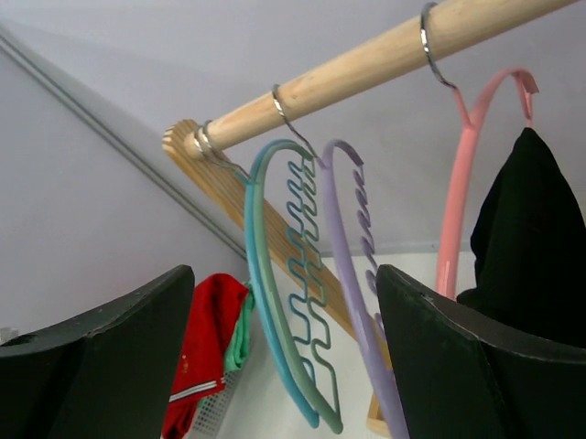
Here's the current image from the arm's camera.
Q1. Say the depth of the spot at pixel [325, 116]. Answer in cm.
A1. 63.6cm.

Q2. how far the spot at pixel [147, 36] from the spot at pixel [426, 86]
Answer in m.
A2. 0.487m.

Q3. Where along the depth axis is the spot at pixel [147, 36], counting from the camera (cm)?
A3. 63.5cm.

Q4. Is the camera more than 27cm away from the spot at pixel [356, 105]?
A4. Yes.

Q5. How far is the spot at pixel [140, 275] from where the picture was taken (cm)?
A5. 96.8cm.

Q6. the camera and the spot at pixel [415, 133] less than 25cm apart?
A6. No.

